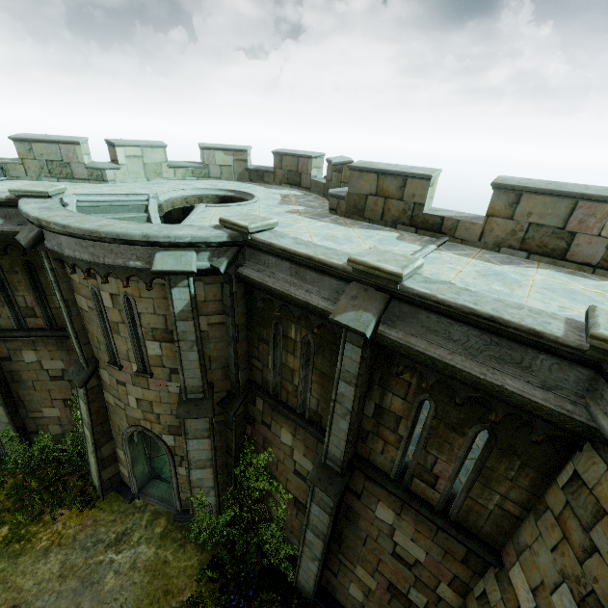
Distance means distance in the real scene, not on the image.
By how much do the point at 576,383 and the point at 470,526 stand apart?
3.78m

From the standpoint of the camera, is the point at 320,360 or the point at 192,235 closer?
the point at 192,235

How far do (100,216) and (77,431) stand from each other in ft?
28.9

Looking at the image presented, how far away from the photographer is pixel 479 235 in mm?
7247

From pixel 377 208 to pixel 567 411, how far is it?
632cm

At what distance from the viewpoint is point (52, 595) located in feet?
29.7

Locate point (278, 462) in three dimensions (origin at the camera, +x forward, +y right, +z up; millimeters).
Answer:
(9304, -757, -4800)

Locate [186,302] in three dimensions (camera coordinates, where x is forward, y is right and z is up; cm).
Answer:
(728, -278, 5)

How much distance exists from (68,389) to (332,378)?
10.9 metres

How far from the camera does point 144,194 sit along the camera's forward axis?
1035cm

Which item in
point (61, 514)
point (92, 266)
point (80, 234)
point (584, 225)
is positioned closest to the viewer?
point (584, 225)

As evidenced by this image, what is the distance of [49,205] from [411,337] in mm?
9307

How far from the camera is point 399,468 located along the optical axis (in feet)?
21.5

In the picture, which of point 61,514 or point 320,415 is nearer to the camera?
point 320,415

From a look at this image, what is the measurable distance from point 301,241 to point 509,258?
4598 mm

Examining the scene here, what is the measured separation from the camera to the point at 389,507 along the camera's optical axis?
6977 millimetres

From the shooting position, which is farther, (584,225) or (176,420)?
(176,420)

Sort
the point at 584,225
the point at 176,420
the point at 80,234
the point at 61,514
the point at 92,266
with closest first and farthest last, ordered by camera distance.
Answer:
1. the point at 584,225
2. the point at 80,234
3. the point at 92,266
4. the point at 176,420
5. the point at 61,514

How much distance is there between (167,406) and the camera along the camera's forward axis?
9.22m

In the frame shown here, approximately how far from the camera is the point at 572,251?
629 centimetres

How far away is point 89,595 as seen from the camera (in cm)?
912

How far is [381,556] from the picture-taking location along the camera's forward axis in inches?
297

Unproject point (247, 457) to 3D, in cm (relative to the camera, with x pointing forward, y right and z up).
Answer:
(1019, -188, -507)
